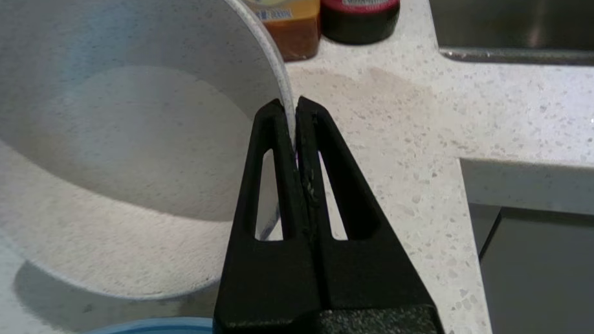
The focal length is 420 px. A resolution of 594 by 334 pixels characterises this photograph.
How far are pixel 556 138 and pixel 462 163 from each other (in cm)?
5.7

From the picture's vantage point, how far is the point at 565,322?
37.2 centimetres

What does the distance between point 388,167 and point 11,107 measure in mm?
187

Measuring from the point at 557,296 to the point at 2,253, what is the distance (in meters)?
0.39

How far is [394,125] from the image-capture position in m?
0.27

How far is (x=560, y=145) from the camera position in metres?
0.25

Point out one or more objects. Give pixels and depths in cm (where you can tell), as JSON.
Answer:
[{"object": "bowl", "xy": [102, 116]}, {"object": "tabletop", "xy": [425, 122], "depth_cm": 26.7}]

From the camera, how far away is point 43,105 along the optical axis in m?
0.16

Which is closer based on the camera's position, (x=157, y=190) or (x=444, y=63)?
(x=157, y=190)

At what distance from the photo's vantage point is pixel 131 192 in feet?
0.61

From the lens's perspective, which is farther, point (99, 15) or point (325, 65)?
point (325, 65)

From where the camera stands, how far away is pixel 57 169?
17.5 centimetres

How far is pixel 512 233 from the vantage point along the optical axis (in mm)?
310

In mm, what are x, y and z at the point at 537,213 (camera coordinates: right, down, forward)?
(158, 30, 293)

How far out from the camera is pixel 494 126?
26.2 cm

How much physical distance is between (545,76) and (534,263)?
138mm

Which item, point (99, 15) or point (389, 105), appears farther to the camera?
point (389, 105)

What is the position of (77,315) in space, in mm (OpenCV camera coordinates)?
(-99, 67, 183)
